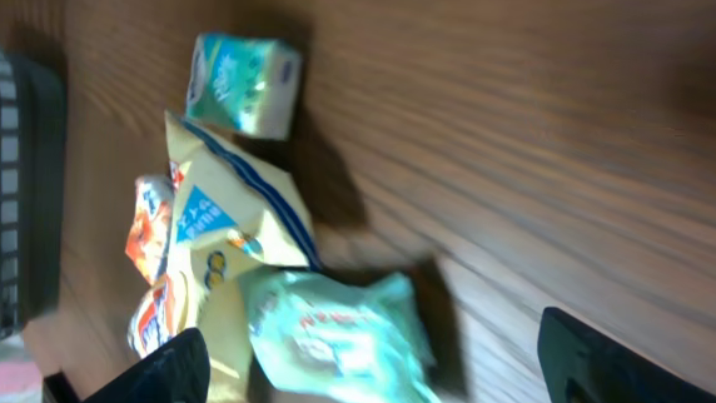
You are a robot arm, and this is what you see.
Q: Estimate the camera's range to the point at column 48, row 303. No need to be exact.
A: 519 mm.
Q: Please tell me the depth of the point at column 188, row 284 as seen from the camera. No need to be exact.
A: 192 mm.
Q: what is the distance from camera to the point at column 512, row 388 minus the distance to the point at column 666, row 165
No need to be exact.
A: 39 mm.
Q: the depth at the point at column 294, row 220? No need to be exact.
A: 205 mm.
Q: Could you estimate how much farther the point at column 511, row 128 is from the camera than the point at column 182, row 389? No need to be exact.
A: 89 mm.
